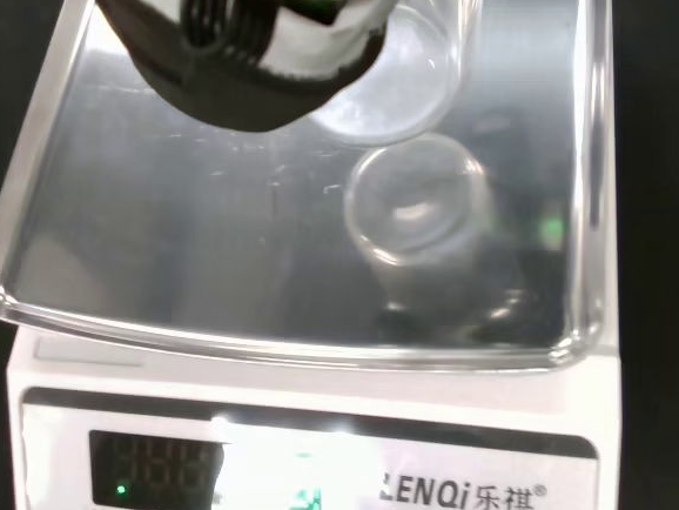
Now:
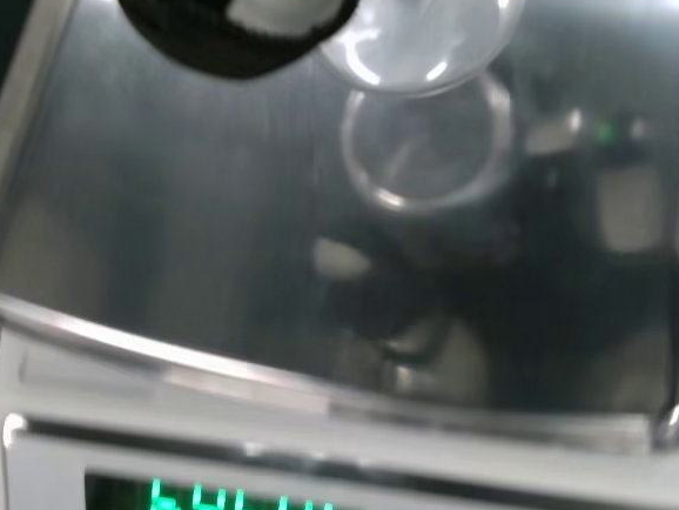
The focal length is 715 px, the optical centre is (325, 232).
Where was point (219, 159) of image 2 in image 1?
[196, 175]
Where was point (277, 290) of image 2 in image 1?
[243, 280]
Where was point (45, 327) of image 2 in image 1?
[54, 315]
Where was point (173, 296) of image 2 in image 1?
[158, 288]
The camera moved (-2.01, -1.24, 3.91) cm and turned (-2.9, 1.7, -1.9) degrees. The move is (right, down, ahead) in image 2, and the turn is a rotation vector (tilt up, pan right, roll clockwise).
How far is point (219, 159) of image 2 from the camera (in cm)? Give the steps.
Same point in image 1: (196, 175)
Lens distortion: small
Without the rotation = (196, 175) rotated by (2.9, -1.7, 1.9) degrees = (176, 133)
Disparity in x = 176 - 219 = -43 px
Pixels from centre = 176 - 325 = -149 px
Depth = (focal length * move right - pixels from centre * move ahead) / disparity = (715 * (-2.01) - (-149) * 3.91) / (-43) = (-1437.15 - (-582.59)) / (-43) = -854.56 / (-43) = 19.9 cm
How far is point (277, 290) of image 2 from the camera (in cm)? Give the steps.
Same point in image 1: (243, 280)
Lens distortion: small
Without the rotation = (243, 280) rotated by (2.9, -1.7, 1.9) degrees = (221, 241)
Disparity in x = 221 - 277 = -56 px
Pixels from centre = 221 - 325 = -104 px
Depth = (focal length * move right - pixels from centre * move ahead) / disparity = (715 * (-2.01) - (-104) * 3.91) / (-56) = (-1437.15 - (-406.64)) / (-56) = -1030.51 / (-56) = 18.4 cm
